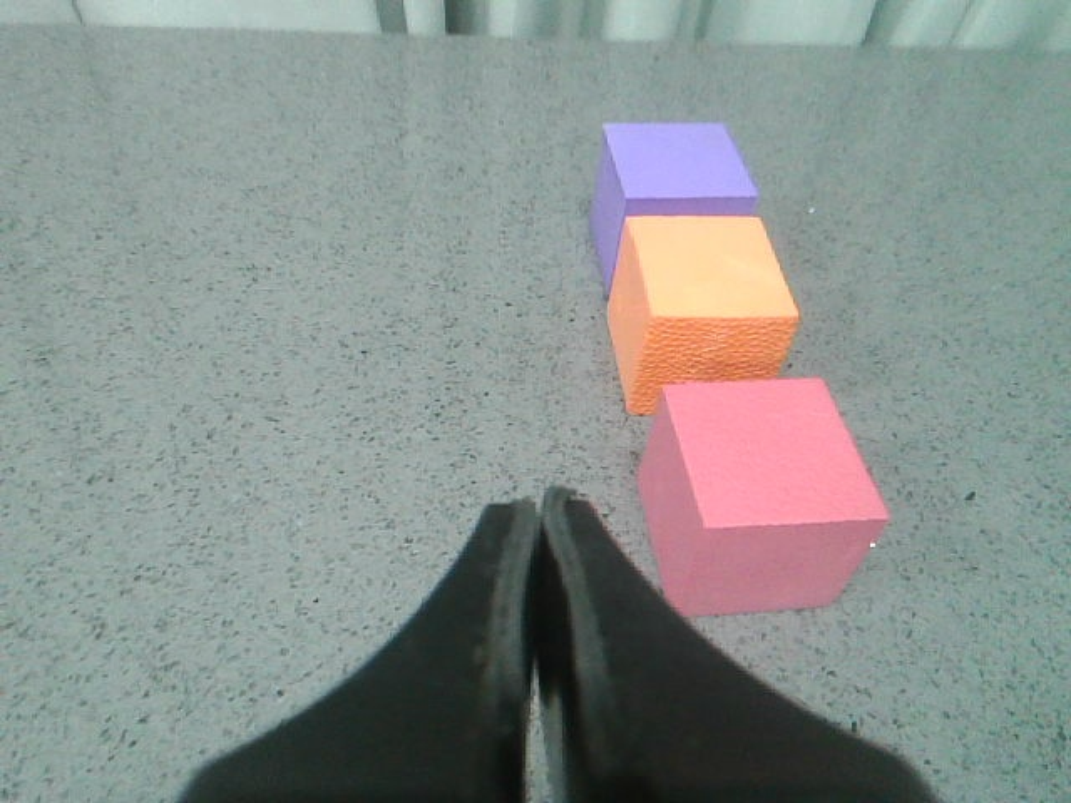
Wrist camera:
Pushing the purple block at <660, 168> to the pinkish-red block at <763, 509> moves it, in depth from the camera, closer
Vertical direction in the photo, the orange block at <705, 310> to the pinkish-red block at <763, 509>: down.
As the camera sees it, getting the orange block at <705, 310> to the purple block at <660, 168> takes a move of 0.8cm left, 7.0cm up and 6.6cm forward.
